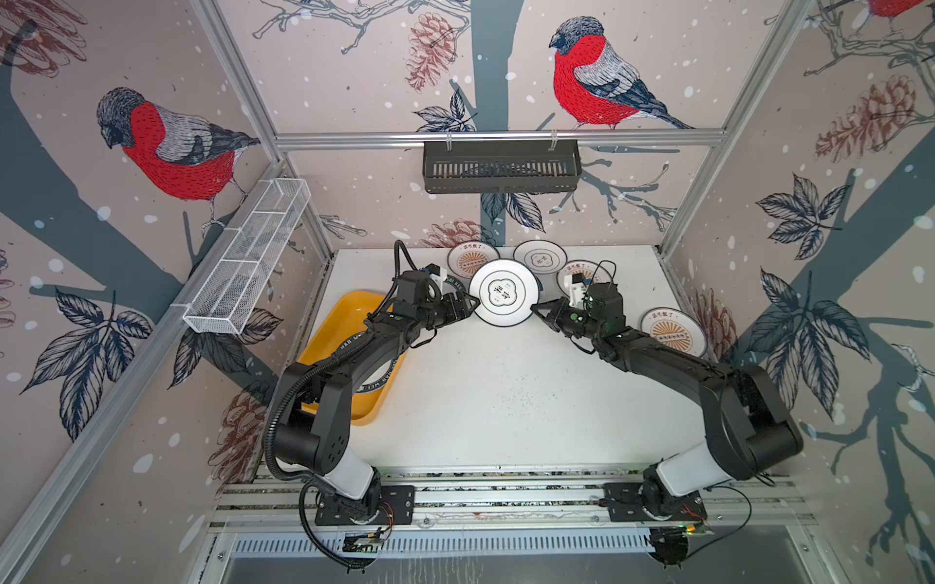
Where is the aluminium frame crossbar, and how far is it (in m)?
(463, 138), 0.938 m
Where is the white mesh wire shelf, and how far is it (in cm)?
(271, 212), 89.3 cm
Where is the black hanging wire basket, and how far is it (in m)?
(472, 170), 1.068 m
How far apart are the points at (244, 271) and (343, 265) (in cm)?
43.3
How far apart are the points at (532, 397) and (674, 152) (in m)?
0.784
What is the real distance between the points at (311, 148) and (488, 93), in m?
0.502
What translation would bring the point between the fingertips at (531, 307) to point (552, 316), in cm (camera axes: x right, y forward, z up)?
3.2, -10.2, -1.2
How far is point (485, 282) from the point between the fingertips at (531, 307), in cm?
13.3
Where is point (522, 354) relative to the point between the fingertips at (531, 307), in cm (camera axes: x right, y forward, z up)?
-1.0, 10.5, -13.7
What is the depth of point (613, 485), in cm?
76.8
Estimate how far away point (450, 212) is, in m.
1.163
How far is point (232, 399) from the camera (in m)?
0.809
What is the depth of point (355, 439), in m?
0.830
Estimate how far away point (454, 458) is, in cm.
80.9
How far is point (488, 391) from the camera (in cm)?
90.7
